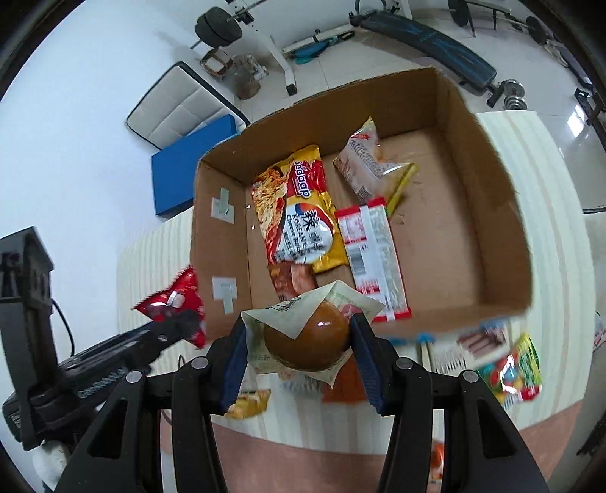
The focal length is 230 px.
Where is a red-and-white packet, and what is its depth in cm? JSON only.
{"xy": [371, 250], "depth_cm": 26.2}
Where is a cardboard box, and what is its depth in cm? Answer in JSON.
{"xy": [488, 212], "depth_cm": 18.0}
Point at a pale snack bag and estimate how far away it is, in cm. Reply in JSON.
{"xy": [371, 167], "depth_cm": 23.7}
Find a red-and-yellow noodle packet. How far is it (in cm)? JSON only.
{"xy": [299, 212], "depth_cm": 29.6}
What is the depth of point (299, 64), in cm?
141.7
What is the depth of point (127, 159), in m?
0.777
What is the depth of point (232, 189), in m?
0.367
